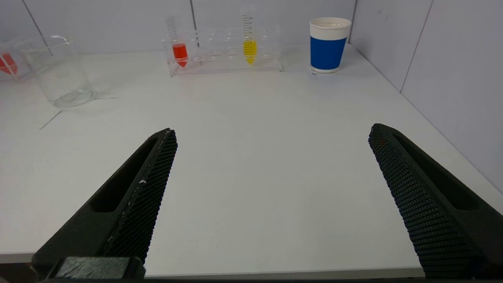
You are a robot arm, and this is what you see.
Q: Find the true width of the cup near [331, 28]. Report lengths in cm. Number only.
A: 6.4
Q: What is the length of the cup near [331, 28] at its widest or tallest, whichever is longer? Report lengths in cm. Number only.
A: 10.9
